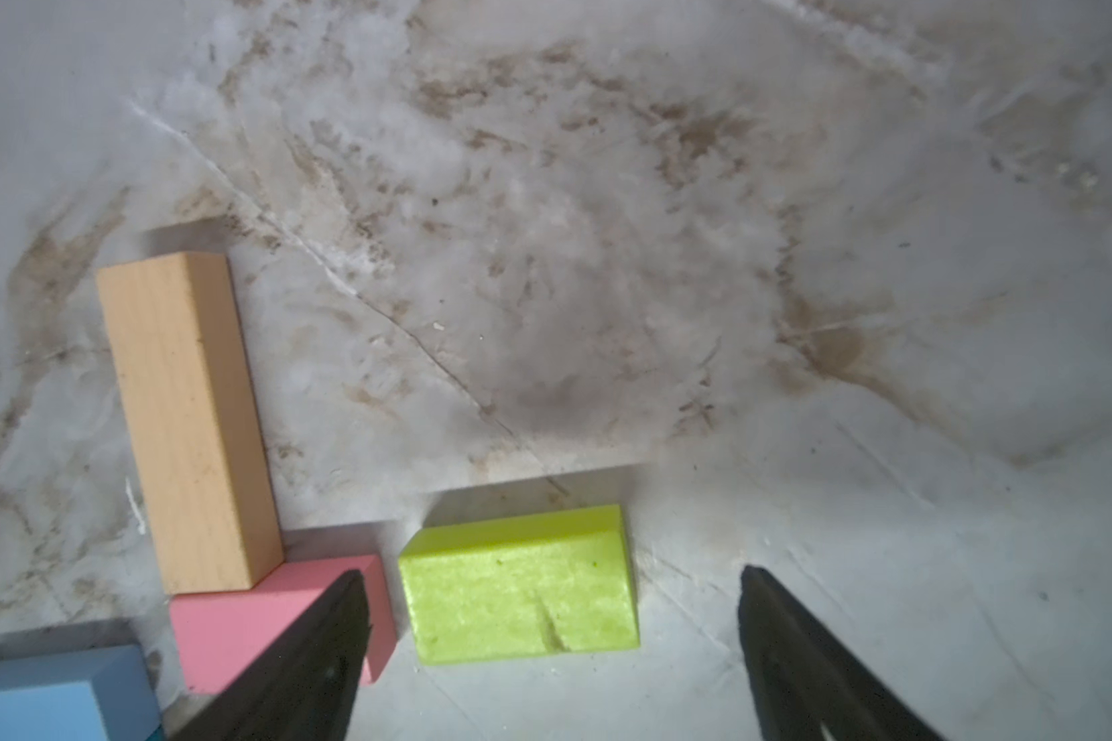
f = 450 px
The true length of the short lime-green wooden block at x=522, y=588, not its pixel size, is 6.0 cm.
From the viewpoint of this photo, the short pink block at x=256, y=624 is 12.7 cm away.
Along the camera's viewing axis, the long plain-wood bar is 12.4 cm out.
